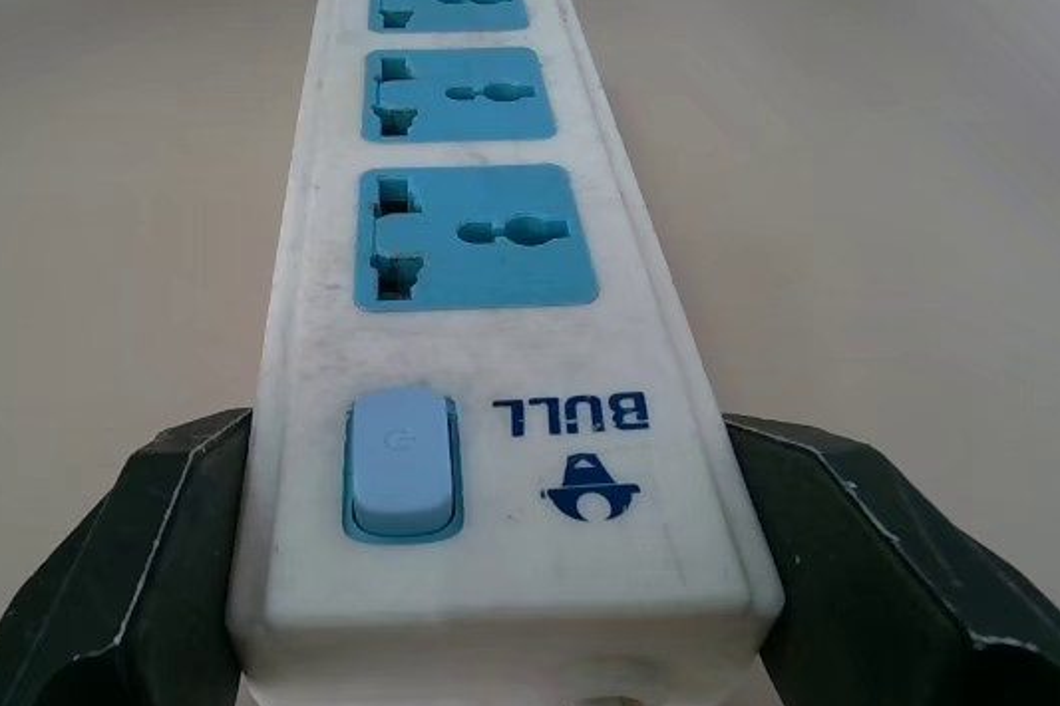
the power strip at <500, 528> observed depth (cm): 7.8
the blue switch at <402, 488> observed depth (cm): 7.9
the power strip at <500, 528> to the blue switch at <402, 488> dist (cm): 1.0
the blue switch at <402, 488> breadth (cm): 1.1
